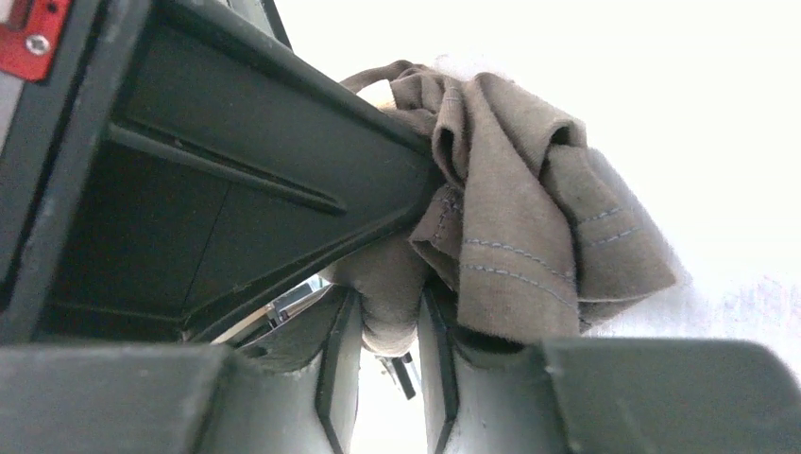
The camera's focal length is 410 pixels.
**Which way is the cloth at column 535, row 235 from the gripper, left or right? Tell me briefly.**
Should be right.

**Let me know the depth of the cloth at column 535, row 235. Tell me briefly.**
Approximately 7.2 cm.

